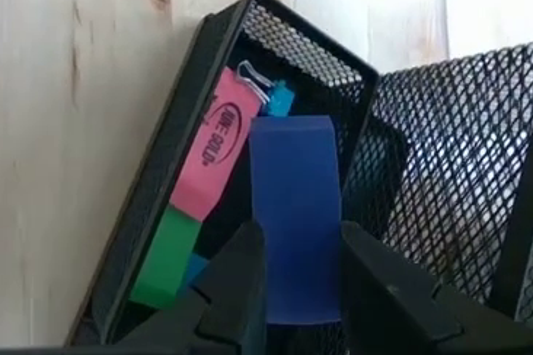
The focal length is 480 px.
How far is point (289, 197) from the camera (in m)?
0.100
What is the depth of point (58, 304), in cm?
14.3
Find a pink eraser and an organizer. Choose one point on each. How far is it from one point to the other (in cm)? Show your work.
Pink eraser: at (233, 106), depth: about 16.2 cm
Organizer: at (508, 144), depth: about 10.8 cm
Gap in the image plane: about 6.8 cm
Depth gap = 16.2 - 10.8 = 5.4 cm
Straight-line distance = sqrt(gap in the image plane^2 + depth gap^2) = sqrt(6.8^2 + 5.4^2) = 8.7 cm
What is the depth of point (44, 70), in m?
0.140
